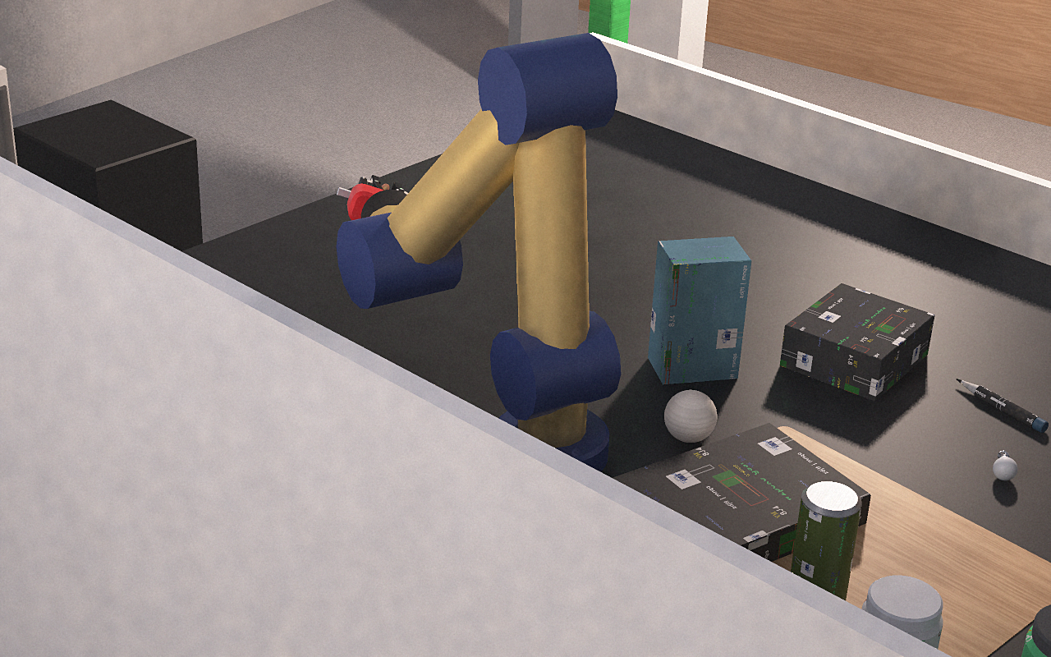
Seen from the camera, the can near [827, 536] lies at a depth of 1.45 meters.
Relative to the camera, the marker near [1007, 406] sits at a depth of 1.85 meters.
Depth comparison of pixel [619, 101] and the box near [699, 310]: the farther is pixel [619, 101].
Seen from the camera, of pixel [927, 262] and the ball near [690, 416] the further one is pixel [927, 262].
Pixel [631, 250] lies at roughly 2.19 meters from the camera.
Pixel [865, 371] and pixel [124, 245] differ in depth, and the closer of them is pixel [124, 245].
